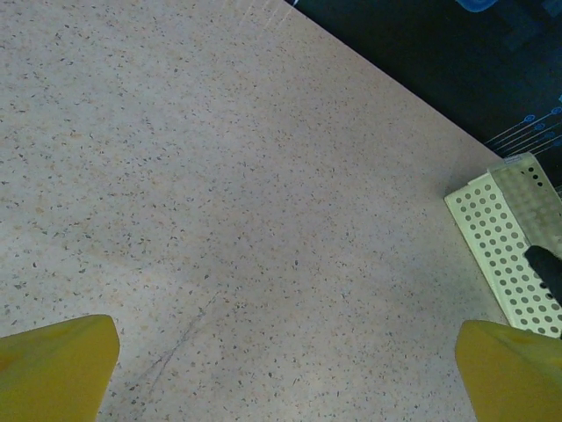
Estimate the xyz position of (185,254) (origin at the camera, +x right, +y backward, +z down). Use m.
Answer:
(-0.079, -0.283, 0.036)

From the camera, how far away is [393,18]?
1.756ft

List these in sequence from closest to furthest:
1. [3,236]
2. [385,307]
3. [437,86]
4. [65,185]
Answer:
[3,236]
[65,185]
[385,307]
[437,86]

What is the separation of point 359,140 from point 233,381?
0.347m

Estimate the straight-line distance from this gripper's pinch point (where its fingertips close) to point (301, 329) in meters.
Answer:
0.234

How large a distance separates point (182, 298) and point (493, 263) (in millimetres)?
465

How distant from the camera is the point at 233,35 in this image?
420mm

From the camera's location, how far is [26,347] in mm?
72

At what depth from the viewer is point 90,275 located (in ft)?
0.788

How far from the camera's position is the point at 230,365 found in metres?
0.268

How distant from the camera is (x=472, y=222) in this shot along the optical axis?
52.0 centimetres

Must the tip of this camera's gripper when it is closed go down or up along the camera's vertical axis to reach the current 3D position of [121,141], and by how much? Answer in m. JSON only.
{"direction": "up", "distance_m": 0.093}

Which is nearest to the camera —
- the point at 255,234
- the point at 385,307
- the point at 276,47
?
the point at 255,234

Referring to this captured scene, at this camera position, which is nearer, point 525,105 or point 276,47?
point 276,47

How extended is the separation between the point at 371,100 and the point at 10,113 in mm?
456

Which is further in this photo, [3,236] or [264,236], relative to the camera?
[264,236]

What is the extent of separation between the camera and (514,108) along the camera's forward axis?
652 mm

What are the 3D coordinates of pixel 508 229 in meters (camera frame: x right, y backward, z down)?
(0.326, -0.484, 0.026)

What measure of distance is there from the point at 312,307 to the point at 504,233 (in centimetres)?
34.0

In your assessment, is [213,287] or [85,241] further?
[213,287]

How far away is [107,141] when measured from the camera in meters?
0.284

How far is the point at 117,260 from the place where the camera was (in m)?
0.253

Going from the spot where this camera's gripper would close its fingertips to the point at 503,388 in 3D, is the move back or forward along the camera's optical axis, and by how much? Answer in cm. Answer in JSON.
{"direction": "back", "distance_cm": 1.8}

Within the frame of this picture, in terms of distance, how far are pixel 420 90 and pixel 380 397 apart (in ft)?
1.779

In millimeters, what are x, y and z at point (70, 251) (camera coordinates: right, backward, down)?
(-148, -239, 29)

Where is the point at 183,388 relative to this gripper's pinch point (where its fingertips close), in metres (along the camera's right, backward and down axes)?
(-0.071, -0.151, 0.093)

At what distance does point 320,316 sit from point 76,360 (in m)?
0.275
